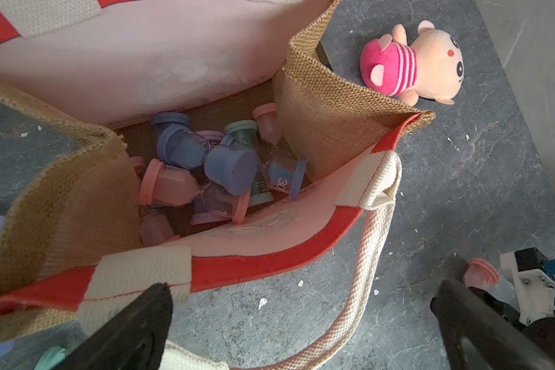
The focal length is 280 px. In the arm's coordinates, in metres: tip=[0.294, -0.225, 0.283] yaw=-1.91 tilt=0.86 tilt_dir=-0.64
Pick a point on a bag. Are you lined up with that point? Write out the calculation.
Bag: at (104, 39)
Where the gripper would land if it went straight down: (233, 264)
Error right in the image ≈ -0.105 m
Error up in the image ≈ 0.128 m
Image right, in the arm's axes = (cos(yaw), sin(yaw)) = (cos(-1.91), sin(-1.91)) = (-0.333, -0.943)
Image up, in the arm's axes = (-sin(yaw), cos(yaw)) = (0.943, -0.333)
Move = error right × image right + error up × image up = -0.105 × (-0.333, -0.943) + 0.128 × (0.943, -0.333) = (0.156, 0.056) m
New position = tip + move = (0.294, -0.225) + (0.156, 0.056) = (0.450, -0.169) m
Length of the move = √(0.156² + 0.056²) = 0.166 m
Lined up (within 0.02 m)? 0.166 ≥ 0.02, so no
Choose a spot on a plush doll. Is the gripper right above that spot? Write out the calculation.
Plush doll: at (416, 71)
Where the gripper would land if it went straight down: (233, 264)
Error right in the image ≈ 0.252 m
Error up in the image ≈ 0.263 m
Image right, in the arm's axes = (cos(yaw), sin(yaw)) = (cos(-1.91), sin(-1.91)) = (-0.333, -0.943)
Image up, in the arm's axes = (-sin(yaw), cos(yaw)) = (0.943, -0.333)
Move = error right × image right + error up × image up = 0.252 × (-0.333, -0.943) + 0.263 × (0.943, -0.333) = (0.164, -0.325) m
New position = tip + move = (0.294, -0.225) + (0.164, -0.325) = (0.458, -0.550) m
Length of the move = √(0.164² + (-0.325)²) = 0.364 m
Lined up (within 0.02 m)? 0.364 ≥ 0.02, so no
